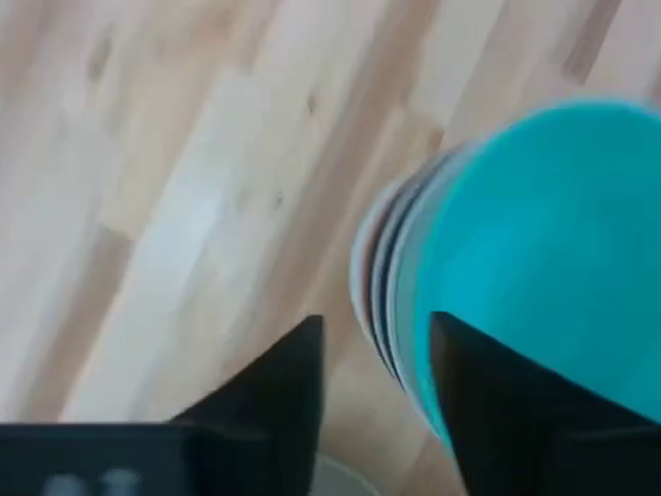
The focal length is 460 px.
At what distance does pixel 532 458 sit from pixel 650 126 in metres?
0.163

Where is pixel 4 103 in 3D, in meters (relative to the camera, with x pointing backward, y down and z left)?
(-0.333, -0.106, 0.238)

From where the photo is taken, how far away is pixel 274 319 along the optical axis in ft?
1.150

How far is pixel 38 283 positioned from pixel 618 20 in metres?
0.496

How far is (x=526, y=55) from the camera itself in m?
0.360

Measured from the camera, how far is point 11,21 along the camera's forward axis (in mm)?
332

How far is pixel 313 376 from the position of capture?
0.272ft

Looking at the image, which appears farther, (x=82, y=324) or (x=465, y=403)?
(x=82, y=324)

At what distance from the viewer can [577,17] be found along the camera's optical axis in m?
0.363

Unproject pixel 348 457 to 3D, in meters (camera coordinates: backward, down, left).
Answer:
(-0.357, 0.165, -0.014)

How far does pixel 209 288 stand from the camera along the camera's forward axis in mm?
347

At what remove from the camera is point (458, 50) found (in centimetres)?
35.7

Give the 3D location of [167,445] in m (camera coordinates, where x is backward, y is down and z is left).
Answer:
(-0.035, 0.015, 0.013)

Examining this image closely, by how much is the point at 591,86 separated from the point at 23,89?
436 millimetres

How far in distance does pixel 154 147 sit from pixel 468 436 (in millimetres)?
323

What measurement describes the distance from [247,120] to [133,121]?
0.084 m

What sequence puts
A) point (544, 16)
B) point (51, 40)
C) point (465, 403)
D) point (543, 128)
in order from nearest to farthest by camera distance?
1. point (465, 403)
2. point (543, 128)
3. point (51, 40)
4. point (544, 16)

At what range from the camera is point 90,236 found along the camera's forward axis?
0.340 meters

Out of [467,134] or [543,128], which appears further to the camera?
[467,134]

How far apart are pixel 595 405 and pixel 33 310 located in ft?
1.242

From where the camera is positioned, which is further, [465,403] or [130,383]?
[130,383]

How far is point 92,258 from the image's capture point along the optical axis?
0.340 m

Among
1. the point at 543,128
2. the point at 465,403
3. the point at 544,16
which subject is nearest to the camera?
the point at 465,403
